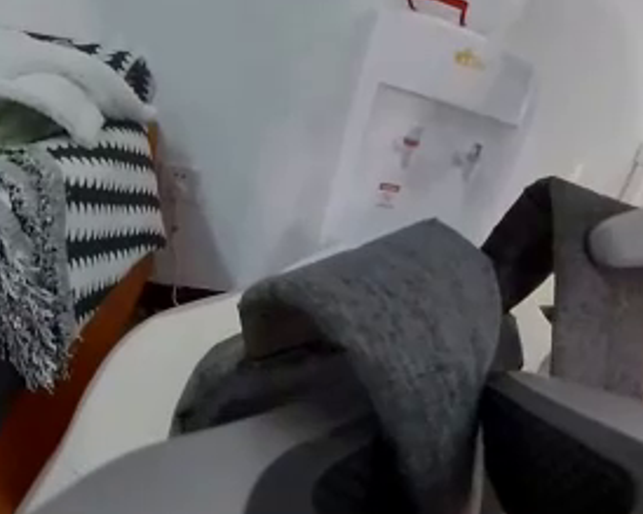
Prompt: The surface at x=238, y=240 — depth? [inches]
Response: 34.8

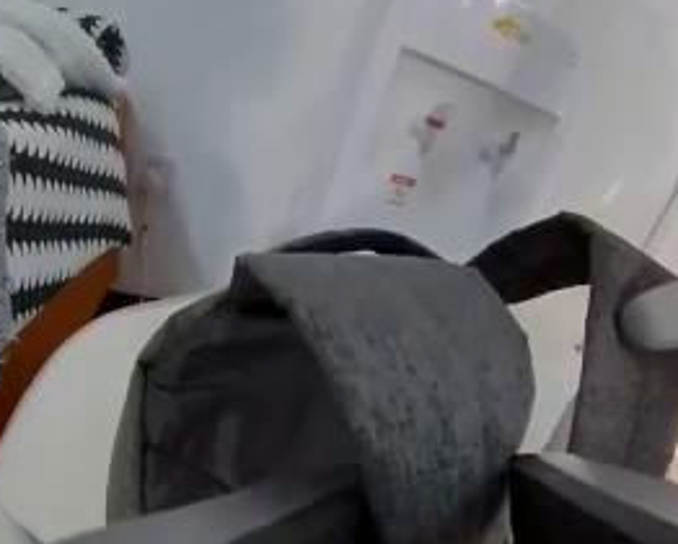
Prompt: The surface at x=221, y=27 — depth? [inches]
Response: 23.8

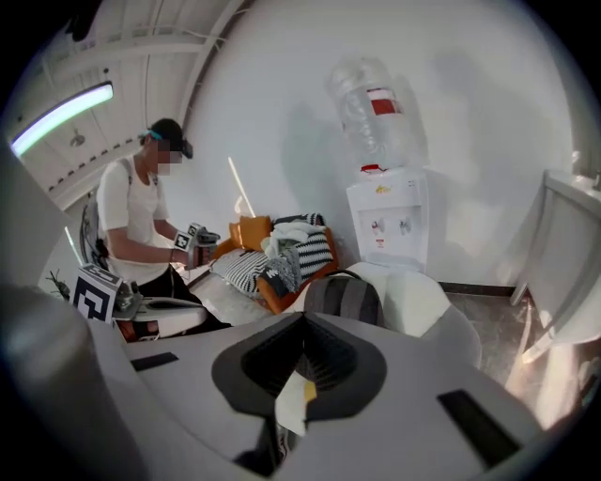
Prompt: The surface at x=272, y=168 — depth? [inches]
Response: 42.6

